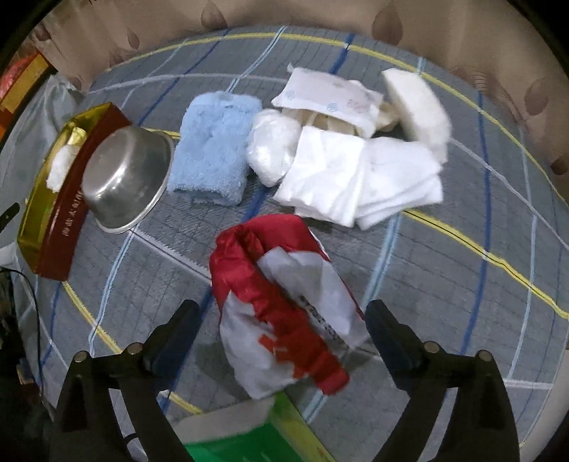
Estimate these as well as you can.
- point x=434, y=193 depth value: 122mm.
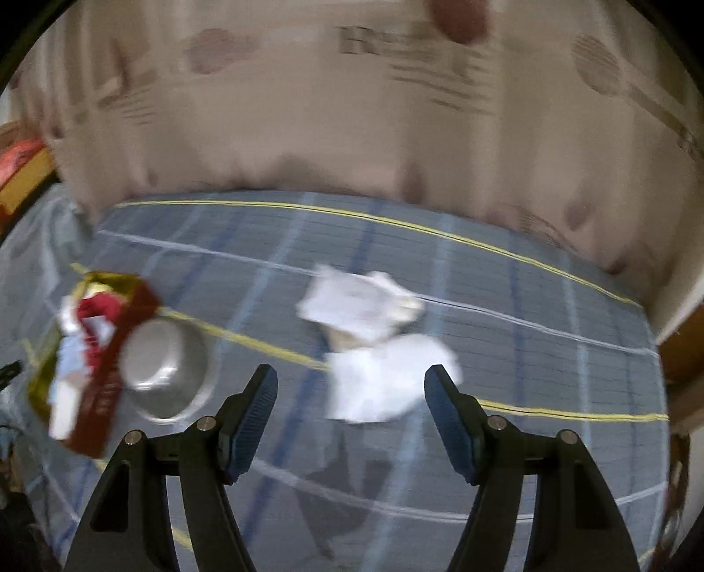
- point x=501, y=89 depth value: 207mm.
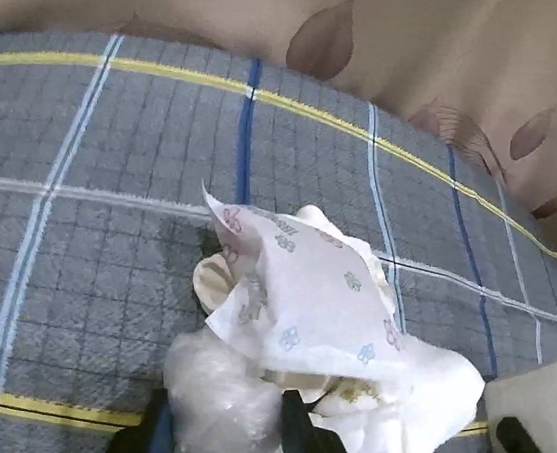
- point x=155, y=45 depth value: 231mm.
